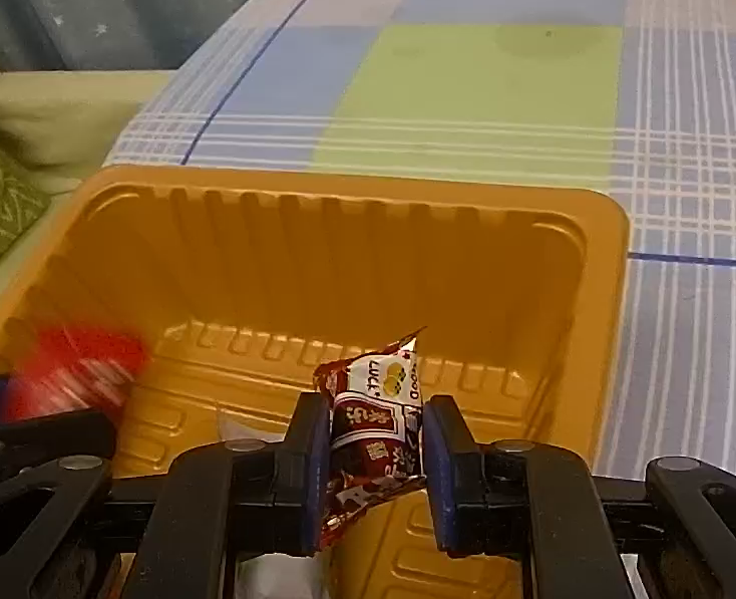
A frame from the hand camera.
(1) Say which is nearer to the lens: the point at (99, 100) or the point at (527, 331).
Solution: the point at (527, 331)
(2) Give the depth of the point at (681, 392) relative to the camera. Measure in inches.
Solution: 9.7 inches
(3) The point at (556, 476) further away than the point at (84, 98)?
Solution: no
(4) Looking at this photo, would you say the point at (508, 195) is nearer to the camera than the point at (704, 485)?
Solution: no
